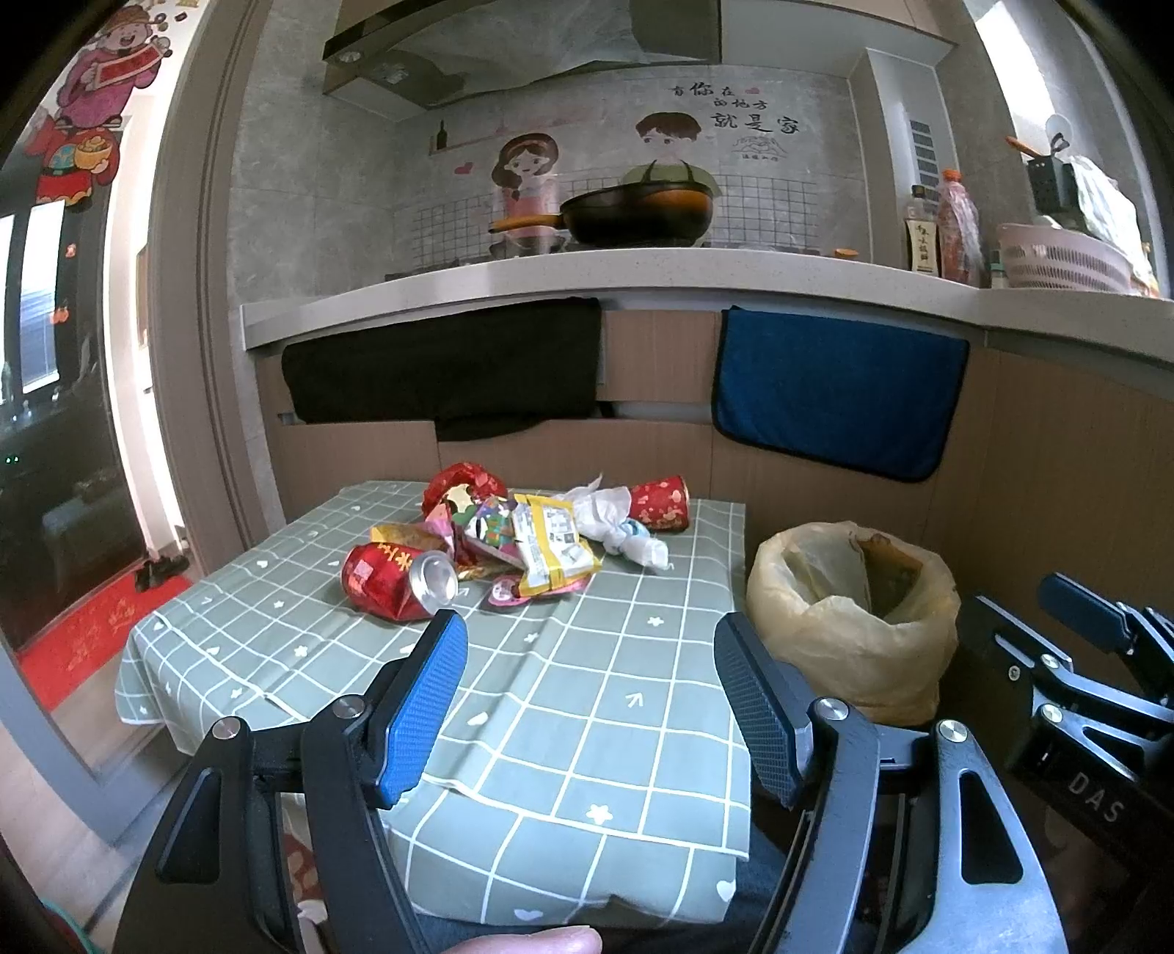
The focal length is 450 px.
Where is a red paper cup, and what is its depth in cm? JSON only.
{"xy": [661, 503], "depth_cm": 51.9}
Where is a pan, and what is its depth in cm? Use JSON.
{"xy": [632, 213], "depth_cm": 68.1}
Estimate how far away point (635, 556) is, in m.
0.461
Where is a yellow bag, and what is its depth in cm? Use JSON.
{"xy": [852, 610], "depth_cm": 31.8}
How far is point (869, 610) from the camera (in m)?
0.422
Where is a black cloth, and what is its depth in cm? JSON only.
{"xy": [448, 368], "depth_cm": 65.2}
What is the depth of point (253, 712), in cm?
24.1
